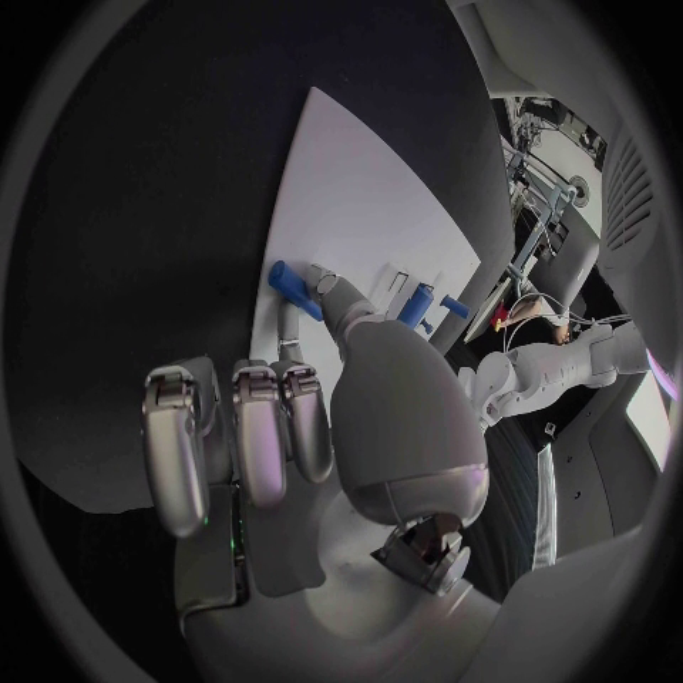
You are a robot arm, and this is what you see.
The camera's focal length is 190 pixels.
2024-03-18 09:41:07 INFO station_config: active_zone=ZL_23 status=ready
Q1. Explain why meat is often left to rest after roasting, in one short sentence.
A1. Resting helps the meat hold on to its juices when it is cut.

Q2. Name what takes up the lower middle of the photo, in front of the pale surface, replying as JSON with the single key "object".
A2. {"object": "robot hand"}

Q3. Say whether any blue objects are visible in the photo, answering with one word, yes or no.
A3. Yes

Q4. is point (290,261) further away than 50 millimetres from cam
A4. Yes.

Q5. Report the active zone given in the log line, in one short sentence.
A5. The active zone is ZL_23.

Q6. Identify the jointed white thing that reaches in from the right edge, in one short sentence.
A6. It is a robot arm.

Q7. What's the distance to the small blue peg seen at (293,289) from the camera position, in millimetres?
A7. Maybe 118 millimetres.

